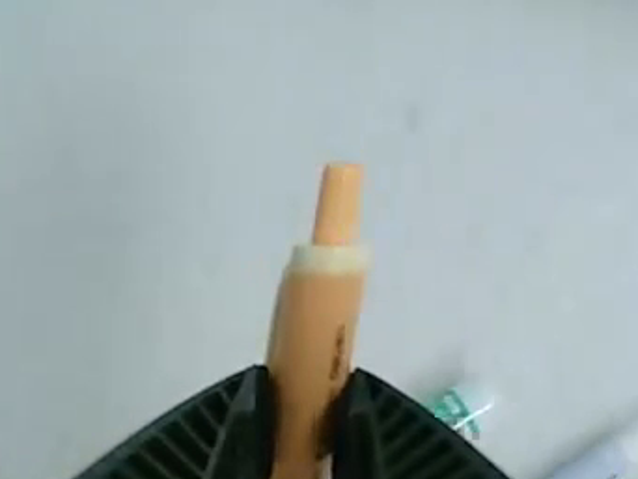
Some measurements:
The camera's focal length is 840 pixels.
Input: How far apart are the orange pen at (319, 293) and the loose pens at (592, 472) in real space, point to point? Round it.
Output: 19 cm.
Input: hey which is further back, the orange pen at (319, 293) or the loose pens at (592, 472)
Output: The loose pens.
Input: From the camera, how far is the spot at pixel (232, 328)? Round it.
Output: 32 cm.
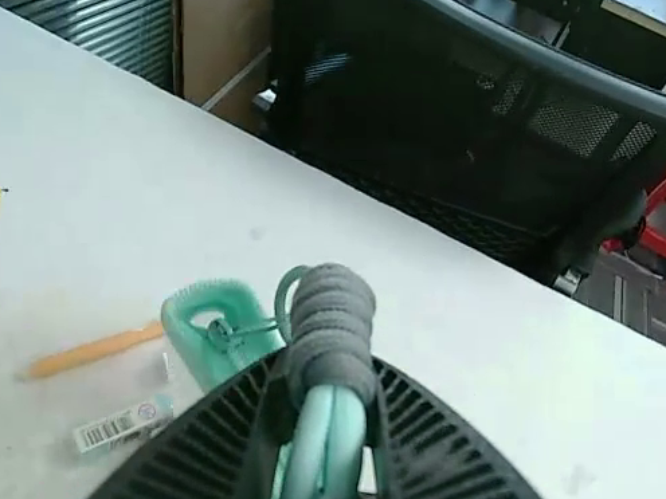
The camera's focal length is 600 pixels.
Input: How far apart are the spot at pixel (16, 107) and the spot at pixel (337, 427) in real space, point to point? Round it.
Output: 52 cm.
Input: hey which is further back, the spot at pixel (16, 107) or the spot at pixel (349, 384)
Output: The spot at pixel (16, 107).
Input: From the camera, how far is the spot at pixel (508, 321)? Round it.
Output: 52 cm.
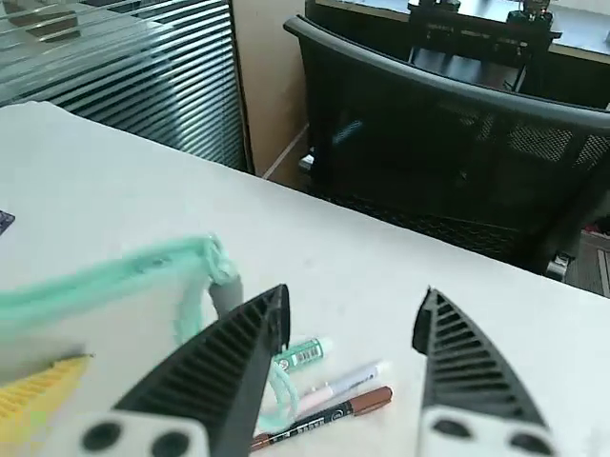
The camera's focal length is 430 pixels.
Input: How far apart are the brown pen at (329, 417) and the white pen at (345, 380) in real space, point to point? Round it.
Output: 4 cm.
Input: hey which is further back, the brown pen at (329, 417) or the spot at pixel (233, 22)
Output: The spot at pixel (233, 22).
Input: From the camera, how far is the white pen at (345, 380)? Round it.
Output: 39 cm.
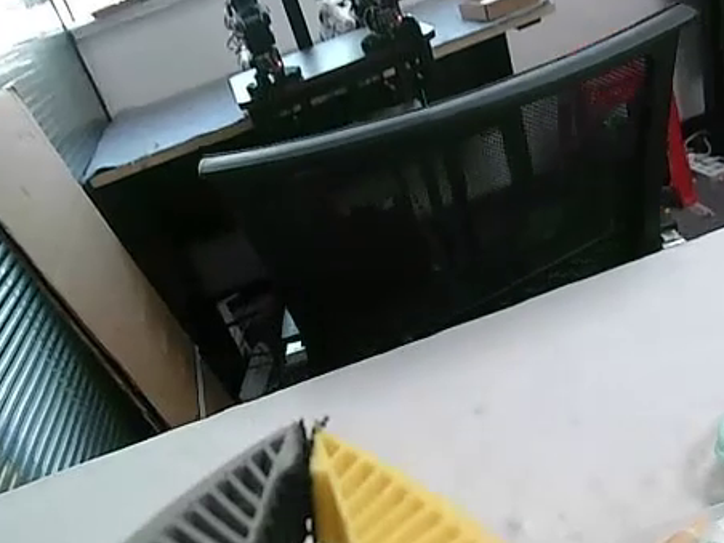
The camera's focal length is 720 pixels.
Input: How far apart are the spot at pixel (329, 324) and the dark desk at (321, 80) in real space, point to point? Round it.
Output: 56 cm.
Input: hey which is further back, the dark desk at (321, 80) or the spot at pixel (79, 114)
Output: The spot at pixel (79, 114).
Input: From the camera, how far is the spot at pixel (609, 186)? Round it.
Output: 76 cm.
